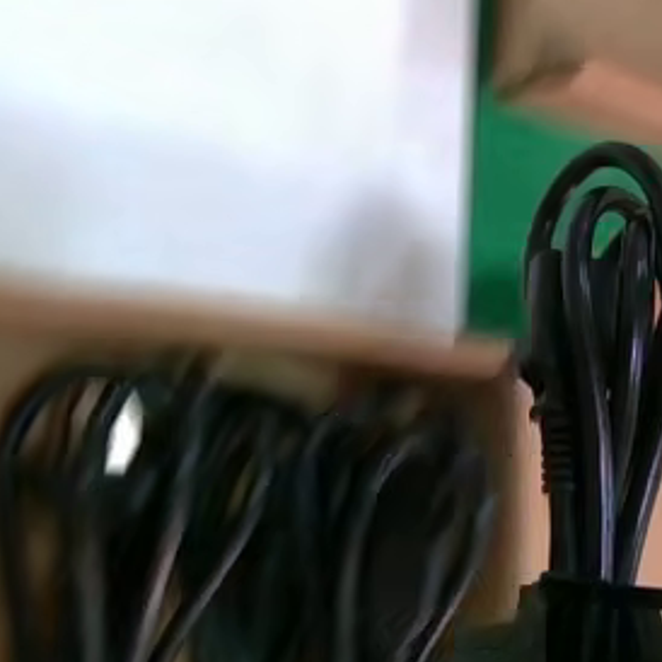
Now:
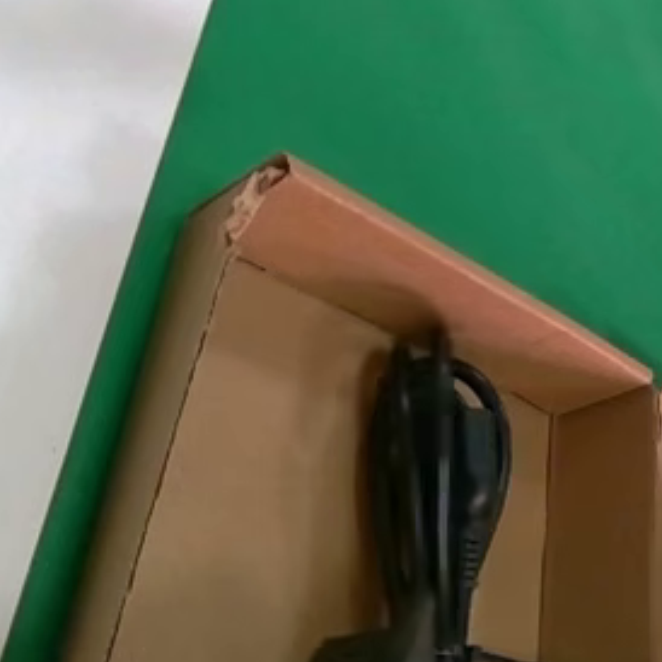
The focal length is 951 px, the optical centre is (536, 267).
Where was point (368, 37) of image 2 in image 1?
out of view
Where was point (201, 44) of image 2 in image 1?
out of view
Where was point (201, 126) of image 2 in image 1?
out of view
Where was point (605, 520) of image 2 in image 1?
out of view
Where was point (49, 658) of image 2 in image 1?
out of view
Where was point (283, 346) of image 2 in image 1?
out of view
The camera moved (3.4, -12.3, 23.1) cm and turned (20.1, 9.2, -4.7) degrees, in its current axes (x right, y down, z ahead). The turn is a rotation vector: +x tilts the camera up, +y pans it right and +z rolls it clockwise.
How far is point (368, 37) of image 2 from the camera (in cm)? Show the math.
In image 1: out of view, so can't triangulate
Estimated depth ≈ 36.7 cm
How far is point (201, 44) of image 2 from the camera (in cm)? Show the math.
In image 1: out of view, so can't triangulate
Estimated depth ≈ 30.2 cm
